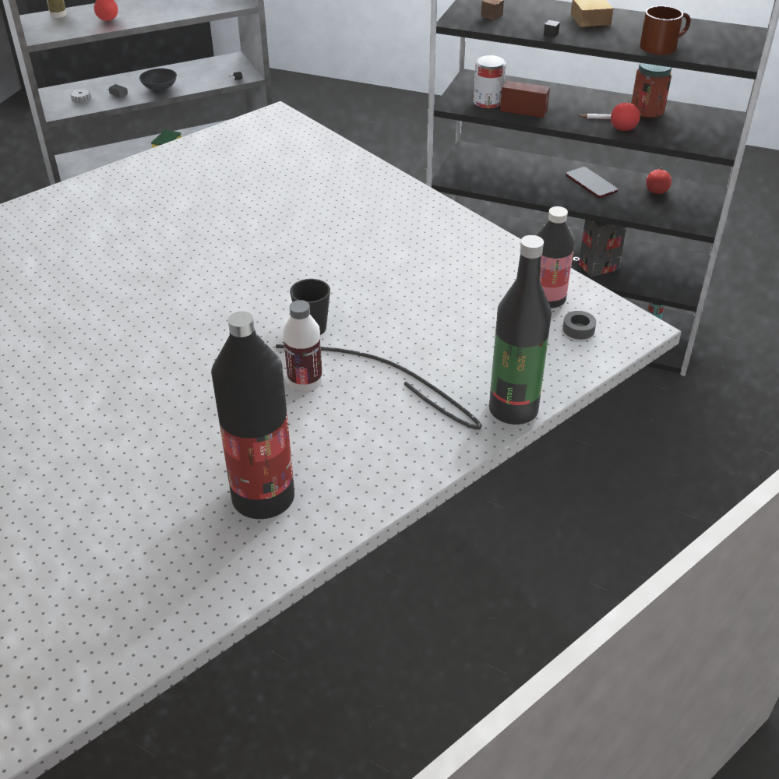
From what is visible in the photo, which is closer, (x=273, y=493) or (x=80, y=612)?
(x=80, y=612)

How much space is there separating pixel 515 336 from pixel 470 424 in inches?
6.72

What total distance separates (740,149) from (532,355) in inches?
45.56

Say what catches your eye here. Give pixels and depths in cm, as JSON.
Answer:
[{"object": "cup", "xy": [315, 297], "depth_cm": 165.7}]

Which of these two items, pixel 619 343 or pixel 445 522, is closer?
pixel 619 343

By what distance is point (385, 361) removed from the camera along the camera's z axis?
1596 mm

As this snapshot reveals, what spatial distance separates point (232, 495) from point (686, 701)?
68.8 cm

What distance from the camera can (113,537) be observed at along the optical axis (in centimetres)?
133.3

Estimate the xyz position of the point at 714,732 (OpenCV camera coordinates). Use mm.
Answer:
(537, 567, 1643)

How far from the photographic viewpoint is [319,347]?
1518 millimetres

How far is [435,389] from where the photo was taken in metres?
1.546

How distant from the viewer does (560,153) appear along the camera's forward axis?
3640mm

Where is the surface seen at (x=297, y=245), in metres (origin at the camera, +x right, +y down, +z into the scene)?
(-0.170, -0.268, 1.852)

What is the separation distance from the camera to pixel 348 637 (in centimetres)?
209.7

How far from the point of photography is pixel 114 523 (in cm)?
135.2

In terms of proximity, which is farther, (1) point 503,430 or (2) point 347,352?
(2) point 347,352

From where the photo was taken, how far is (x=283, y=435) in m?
1.287

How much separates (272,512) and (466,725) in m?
0.829
